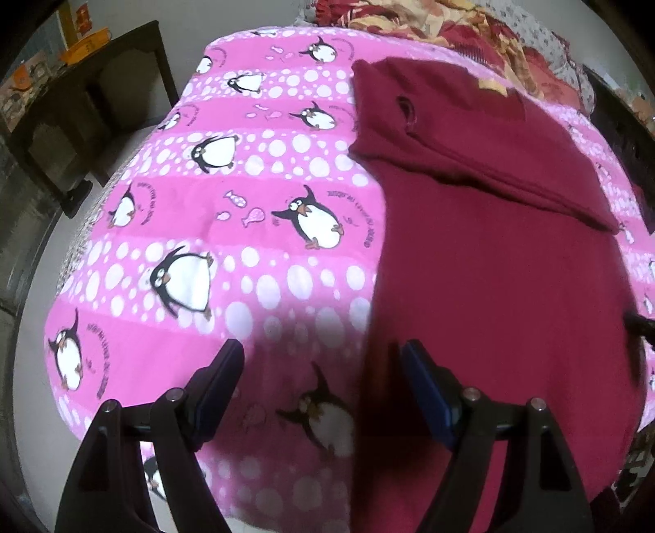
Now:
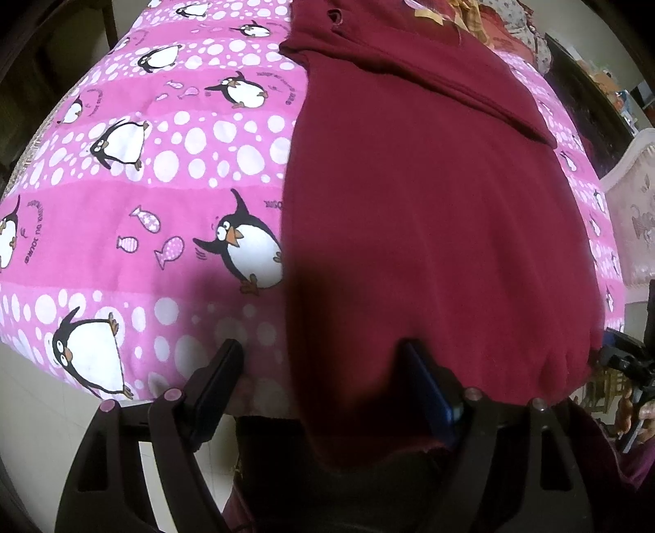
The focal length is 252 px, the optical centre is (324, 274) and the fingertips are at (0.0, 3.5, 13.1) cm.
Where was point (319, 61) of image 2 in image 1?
[394, 178]
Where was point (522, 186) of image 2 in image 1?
[584, 300]
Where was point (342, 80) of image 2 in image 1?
[418, 200]
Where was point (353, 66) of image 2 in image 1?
[428, 179]
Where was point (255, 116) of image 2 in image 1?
[331, 263]
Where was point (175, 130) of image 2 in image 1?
[244, 272]
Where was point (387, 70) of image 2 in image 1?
[462, 181]
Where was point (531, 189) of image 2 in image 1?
[591, 300]
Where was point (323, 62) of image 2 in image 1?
[399, 179]
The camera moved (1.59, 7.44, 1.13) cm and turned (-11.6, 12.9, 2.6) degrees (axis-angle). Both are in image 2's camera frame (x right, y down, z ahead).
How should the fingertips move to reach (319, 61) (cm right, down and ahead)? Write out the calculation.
Same point in image 1: (394, 178)
Lens distortion: too large to triangulate
Depth ≈ 16.4 cm
Right of the camera ≈ -0.4 cm
Down from the camera ≈ -18.9 cm
Offset = (right, down, depth) - fingertips = (-0.4, -18.9, 16.4) - (0.0, 3.5, 13.1) = (-0.4, -22.4, 3.3) cm
Would closing now pinch that exact spot? no
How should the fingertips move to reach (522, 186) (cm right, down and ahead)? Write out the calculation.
Same point in image 1: (584, 300)
Lens distortion: too large to triangulate
Depth ≈ 19.2 cm
Right of the camera ≈ 21.0 cm
Down from the camera ≈ -9.3 cm
Offset = (right, down, depth) - fingertips = (21.0, -9.3, 19.2) - (0.0, 3.5, 13.1) = (21.0, -12.8, 6.1) cm
Would closing now pinch that exact spot? no
